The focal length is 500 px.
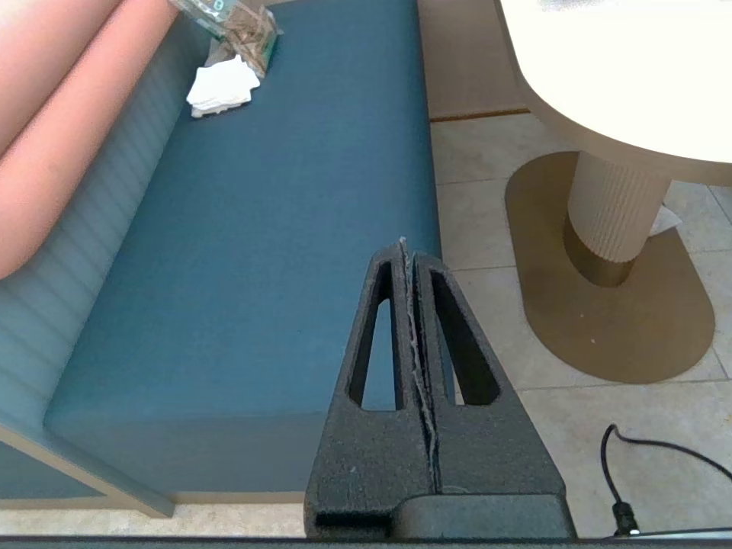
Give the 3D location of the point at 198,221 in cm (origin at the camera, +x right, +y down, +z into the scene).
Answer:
(-26.6, -8.4, 78.3)

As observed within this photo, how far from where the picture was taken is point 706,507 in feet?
2.758

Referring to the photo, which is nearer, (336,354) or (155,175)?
(336,354)

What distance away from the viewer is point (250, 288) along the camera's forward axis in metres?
0.680

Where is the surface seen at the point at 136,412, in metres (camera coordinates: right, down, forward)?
(-0.277, 0.166, 0.588)

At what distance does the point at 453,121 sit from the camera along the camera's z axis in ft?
5.178

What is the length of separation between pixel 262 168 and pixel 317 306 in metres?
0.317

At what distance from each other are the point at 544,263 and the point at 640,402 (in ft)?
1.227

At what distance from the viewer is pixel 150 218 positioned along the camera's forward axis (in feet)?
2.642

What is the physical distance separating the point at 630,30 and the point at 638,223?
640 millimetres

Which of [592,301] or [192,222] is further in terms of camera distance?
[592,301]

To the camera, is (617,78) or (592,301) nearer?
(617,78)

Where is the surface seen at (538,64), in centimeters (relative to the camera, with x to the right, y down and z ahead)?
(14.5, -17.6, 41.9)

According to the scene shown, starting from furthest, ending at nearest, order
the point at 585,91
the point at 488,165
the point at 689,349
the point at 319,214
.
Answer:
the point at 488,165 > the point at 689,349 > the point at 319,214 > the point at 585,91

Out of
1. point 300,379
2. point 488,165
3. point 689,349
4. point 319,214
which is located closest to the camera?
point 300,379

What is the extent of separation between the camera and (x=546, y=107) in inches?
15.40

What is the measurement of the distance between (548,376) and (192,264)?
0.727 meters

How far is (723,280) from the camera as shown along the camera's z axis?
43.68 inches

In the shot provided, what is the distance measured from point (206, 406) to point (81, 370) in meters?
0.194

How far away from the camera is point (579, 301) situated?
111.8cm

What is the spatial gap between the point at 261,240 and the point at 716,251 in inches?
41.69

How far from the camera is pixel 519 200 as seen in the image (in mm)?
1330

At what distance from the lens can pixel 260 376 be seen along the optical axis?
592mm
